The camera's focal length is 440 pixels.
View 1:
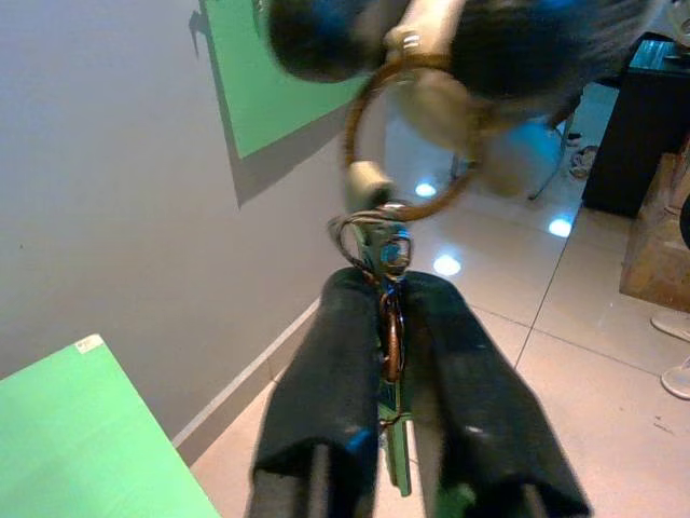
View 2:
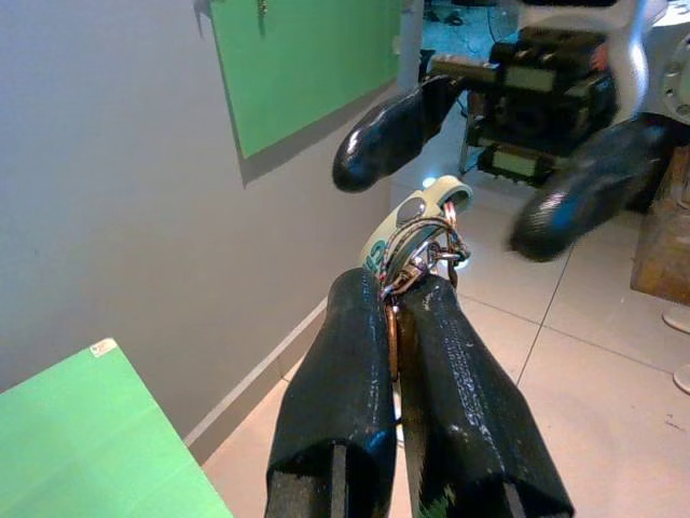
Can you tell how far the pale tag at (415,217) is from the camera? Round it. 4 inches
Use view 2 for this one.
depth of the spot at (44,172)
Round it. 20 inches
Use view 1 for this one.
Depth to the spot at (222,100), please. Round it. 28 inches
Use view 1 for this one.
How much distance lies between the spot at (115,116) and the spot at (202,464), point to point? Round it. 29 inches
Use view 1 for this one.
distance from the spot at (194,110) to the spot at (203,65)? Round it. 3 inches
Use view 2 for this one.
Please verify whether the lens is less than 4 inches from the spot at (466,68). No
